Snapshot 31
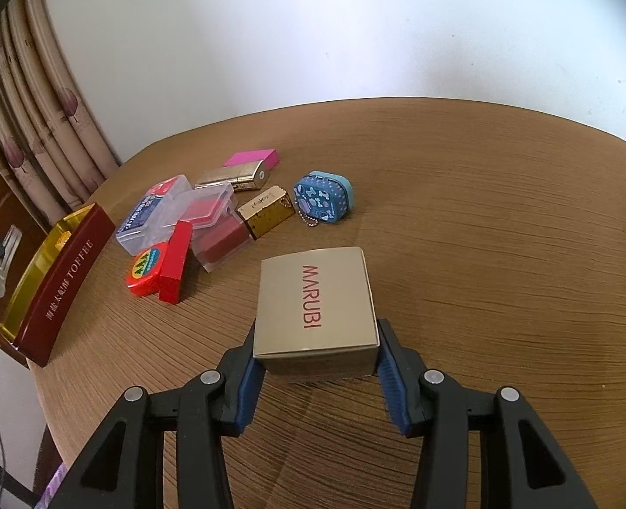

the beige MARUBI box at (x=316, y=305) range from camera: 9.9 cm
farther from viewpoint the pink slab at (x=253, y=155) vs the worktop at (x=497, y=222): the pink slab
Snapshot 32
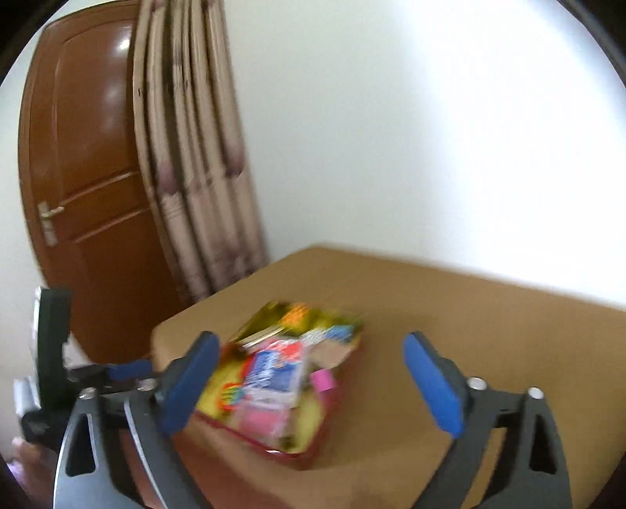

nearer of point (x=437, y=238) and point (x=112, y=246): point (x=437, y=238)
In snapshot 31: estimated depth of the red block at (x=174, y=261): 18.2 cm
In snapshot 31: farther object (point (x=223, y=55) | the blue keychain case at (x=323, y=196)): point (x=223, y=55)
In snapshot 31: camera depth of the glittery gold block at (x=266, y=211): 20.5 cm
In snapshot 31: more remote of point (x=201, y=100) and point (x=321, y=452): point (x=201, y=100)
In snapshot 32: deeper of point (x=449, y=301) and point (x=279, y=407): point (x=449, y=301)
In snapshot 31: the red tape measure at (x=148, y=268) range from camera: 19.3 cm
